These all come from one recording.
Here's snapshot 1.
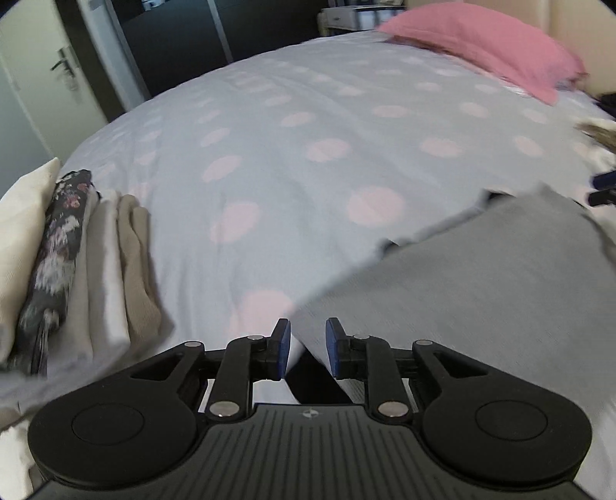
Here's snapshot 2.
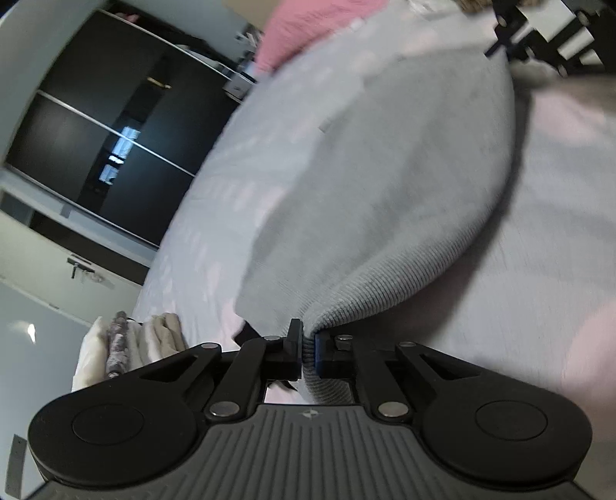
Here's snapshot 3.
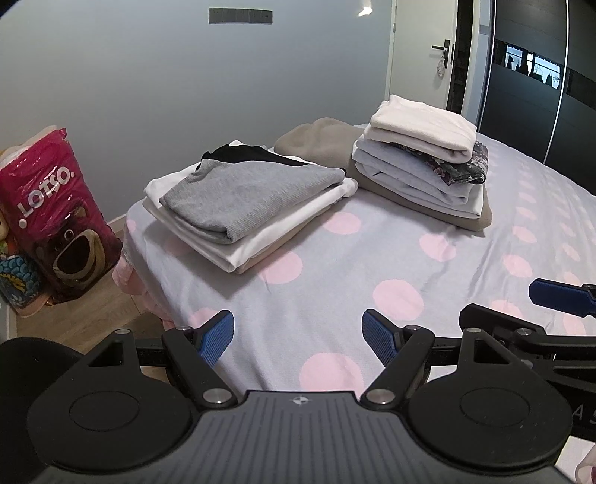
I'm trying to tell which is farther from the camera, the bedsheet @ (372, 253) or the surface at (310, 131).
For the bedsheet @ (372, 253) versus the surface at (310, 131), the deeper object is the surface at (310, 131).
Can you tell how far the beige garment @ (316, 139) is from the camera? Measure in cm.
The estimated depth of the beige garment @ (316, 139) from the camera is 65.6 cm.
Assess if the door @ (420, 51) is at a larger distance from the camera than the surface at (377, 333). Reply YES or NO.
YES
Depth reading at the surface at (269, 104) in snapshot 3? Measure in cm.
The camera is separated from the surface at (269, 104) in snapshot 3 by 159.6 cm.
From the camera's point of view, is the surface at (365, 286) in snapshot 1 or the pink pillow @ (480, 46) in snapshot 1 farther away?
Between the pink pillow @ (480, 46) in snapshot 1 and the surface at (365, 286) in snapshot 1, the more distant from the lens is the pink pillow @ (480, 46) in snapshot 1.
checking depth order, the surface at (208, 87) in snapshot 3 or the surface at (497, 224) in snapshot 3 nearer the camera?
Between the surface at (208, 87) in snapshot 3 and the surface at (497, 224) in snapshot 3, the one more in the foreground is the surface at (497, 224) in snapshot 3.
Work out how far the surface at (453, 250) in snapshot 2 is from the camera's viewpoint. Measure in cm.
The surface at (453, 250) in snapshot 2 appears at a camera distance of 14.9 cm.
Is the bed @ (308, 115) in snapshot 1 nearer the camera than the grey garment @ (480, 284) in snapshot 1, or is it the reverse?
Of the bed @ (308, 115) in snapshot 1 and the grey garment @ (480, 284) in snapshot 1, the shallower in depth is the grey garment.
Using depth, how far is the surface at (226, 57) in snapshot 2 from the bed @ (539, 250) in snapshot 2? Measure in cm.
The Euclidean distance from the surface at (226, 57) in snapshot 2 to the bed @ (539, 250) in snapshot 2 measures 276.8 cm.
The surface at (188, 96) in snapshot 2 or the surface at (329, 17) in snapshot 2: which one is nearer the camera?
Between the surface at (188, 96) in snapshot 2 and the surface at (329, 17) in snapshot 2, the one more in the foreground is the surface at (329, 17) in snapshot 2.
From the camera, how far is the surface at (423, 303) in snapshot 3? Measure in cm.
The camera sees the surface at (423, 303) in snapshot 3 at a depth of 35.1 cm.
